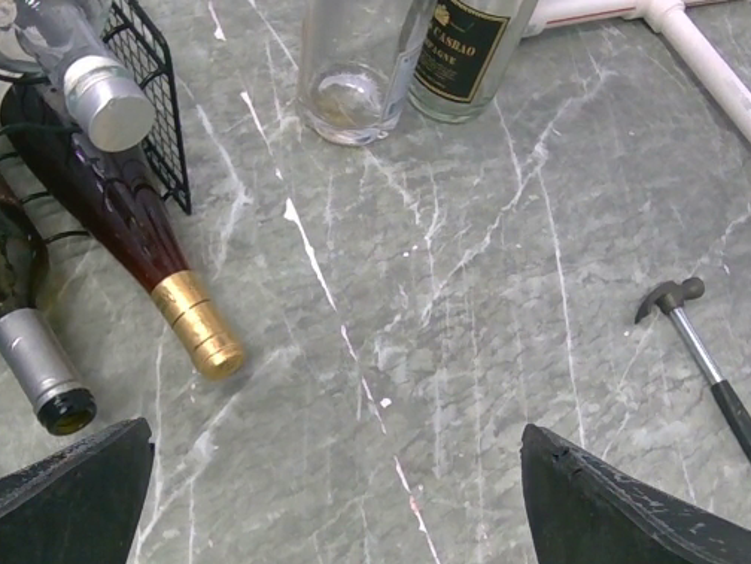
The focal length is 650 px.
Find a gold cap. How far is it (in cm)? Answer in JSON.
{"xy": [179, 297], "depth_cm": 37.7}
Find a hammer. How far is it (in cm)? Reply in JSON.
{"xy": [671, 294], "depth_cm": 49.7}
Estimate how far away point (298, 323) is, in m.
0.446
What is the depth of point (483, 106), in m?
0.543
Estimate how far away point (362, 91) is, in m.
0.470
